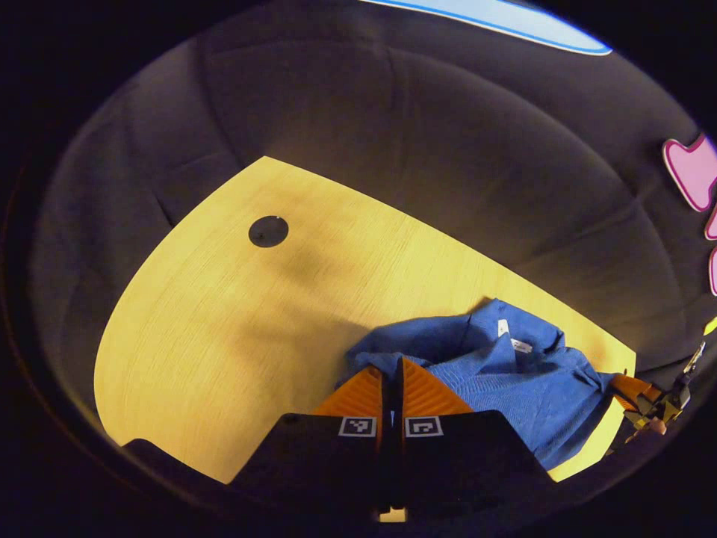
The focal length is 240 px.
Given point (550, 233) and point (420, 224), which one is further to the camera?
point (420, 224)

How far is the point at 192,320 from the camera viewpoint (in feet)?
0.761

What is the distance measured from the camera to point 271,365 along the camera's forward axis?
225 millimetres

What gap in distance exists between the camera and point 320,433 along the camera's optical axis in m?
0.064

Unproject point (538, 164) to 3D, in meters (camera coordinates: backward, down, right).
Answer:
(-0.150, -0.110, 0.157)

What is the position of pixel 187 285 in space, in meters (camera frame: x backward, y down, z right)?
(-0.251, 0.021, -0.223)

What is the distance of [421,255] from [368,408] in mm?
258

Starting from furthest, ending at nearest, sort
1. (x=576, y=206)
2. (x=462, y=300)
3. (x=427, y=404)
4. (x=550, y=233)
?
(x=462, y=300), (x=550, y=233), (x=576, y=206), (x=427, y=404)

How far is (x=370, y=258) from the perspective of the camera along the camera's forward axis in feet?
0.999

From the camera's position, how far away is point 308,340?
24.5cm

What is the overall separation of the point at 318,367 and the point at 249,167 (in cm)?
37.4

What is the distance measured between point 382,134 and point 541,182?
0.555 feet

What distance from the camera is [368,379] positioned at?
113 mm

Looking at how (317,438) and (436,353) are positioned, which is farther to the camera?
(436,353)

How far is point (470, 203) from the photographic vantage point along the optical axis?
242mm

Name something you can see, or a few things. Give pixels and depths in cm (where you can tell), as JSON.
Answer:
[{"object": "pale wooden table", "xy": [226, 329], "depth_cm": 23.6}, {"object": "small white label", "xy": [521, 346], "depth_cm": 24.2}, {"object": "blue knitted garment", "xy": [510, 373]}, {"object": "black cloth wall", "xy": [435, 164], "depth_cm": 21.7}]

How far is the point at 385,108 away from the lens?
0.177 m

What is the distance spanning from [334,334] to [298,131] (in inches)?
11.17
